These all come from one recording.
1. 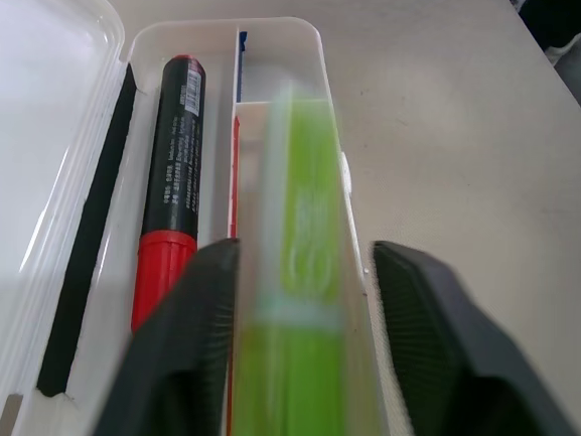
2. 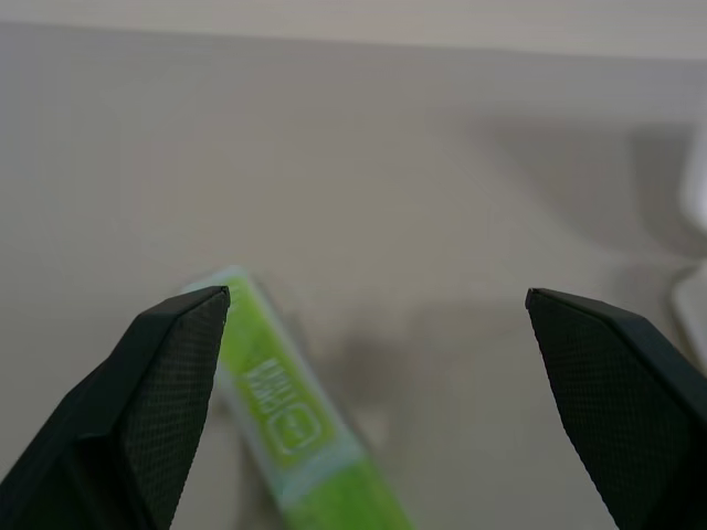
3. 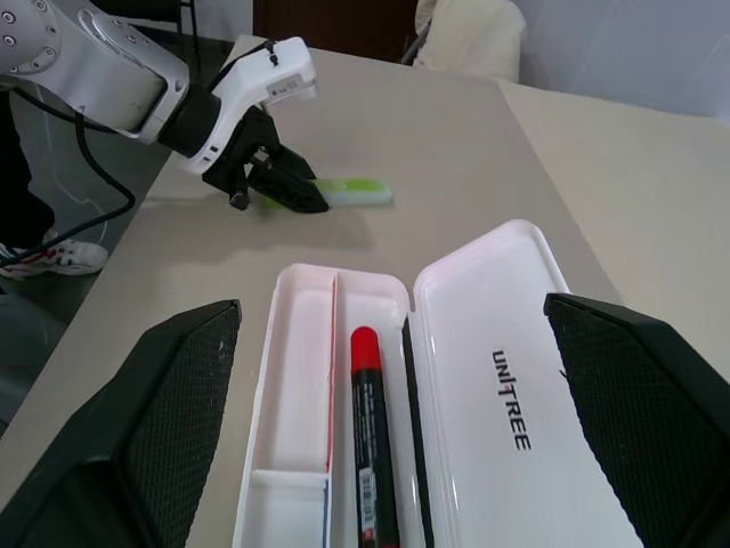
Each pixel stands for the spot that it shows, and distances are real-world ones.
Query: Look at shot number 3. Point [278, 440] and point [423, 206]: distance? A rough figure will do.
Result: Around 26 centimetres, point to point.
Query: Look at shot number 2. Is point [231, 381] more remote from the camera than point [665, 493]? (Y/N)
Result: Y
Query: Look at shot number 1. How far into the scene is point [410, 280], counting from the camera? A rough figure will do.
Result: Around 9 centimetres.
